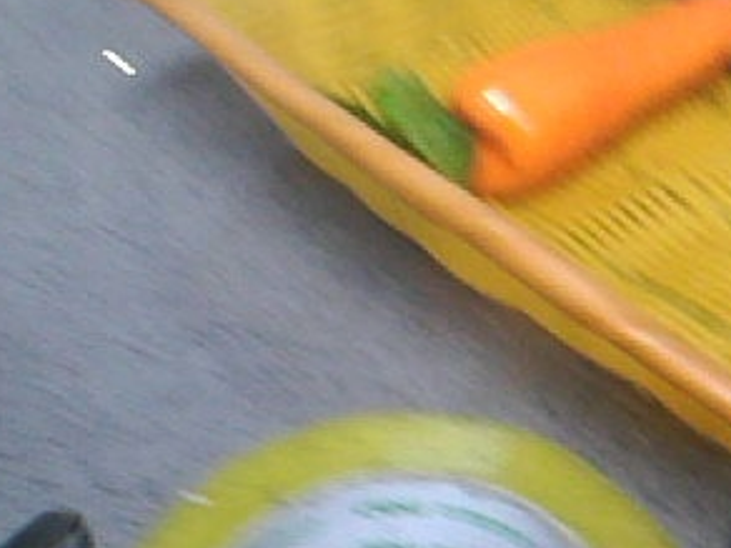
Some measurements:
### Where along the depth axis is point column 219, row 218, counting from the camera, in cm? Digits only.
36.7

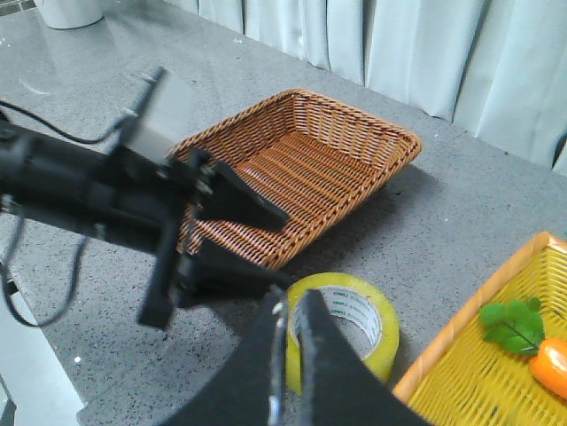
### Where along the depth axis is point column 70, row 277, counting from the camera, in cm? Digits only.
49.1

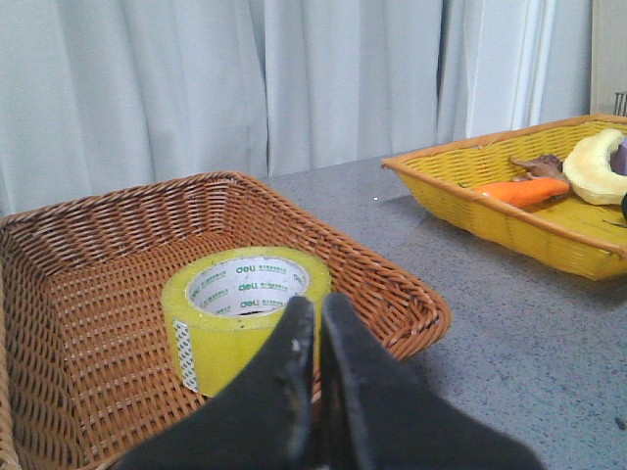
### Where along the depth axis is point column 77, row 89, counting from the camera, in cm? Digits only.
56.5

